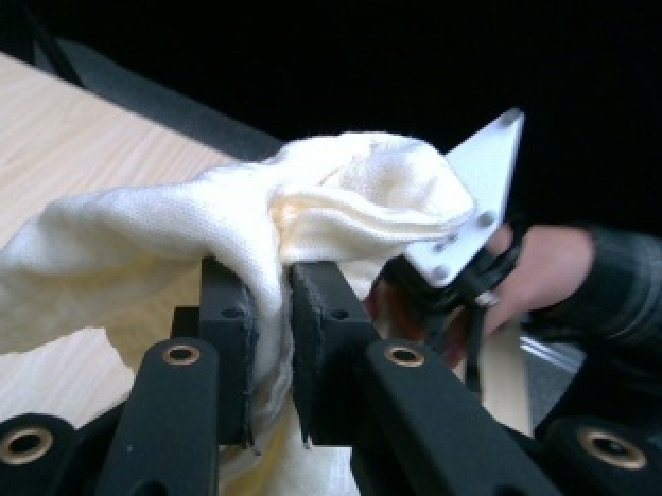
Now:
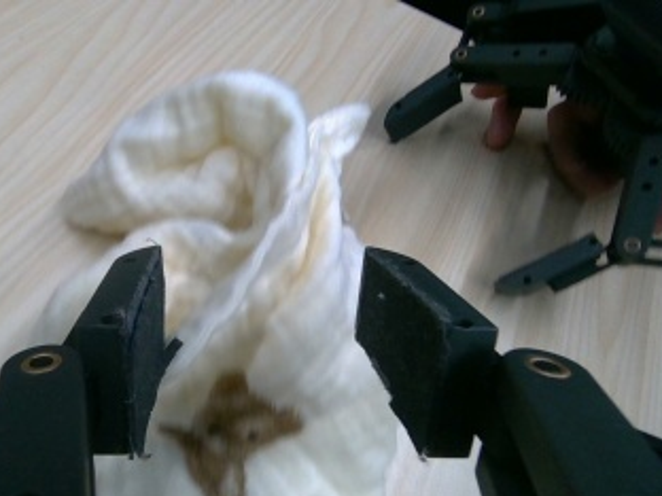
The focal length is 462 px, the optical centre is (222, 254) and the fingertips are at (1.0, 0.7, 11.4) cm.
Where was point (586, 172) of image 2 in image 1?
[407, 323]
